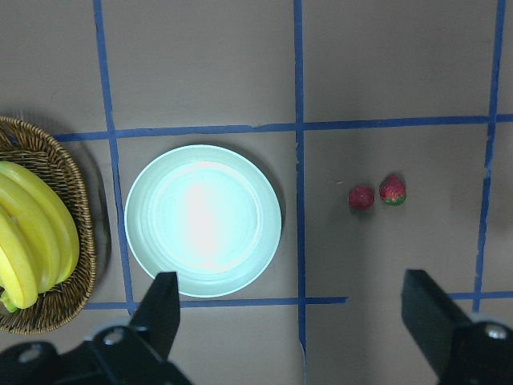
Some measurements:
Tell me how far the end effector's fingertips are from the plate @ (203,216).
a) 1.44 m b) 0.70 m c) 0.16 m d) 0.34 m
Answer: d
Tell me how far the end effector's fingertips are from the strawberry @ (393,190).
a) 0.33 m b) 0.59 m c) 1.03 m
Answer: a
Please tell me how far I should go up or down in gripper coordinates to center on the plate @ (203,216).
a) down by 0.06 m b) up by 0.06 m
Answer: a
